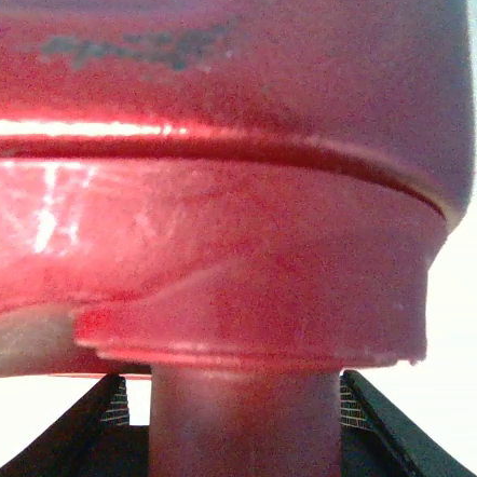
Sideways, where's the red post at pixel (243, 436) compared to the fingertips? (Unit: cm) right: 0.1 centimeters
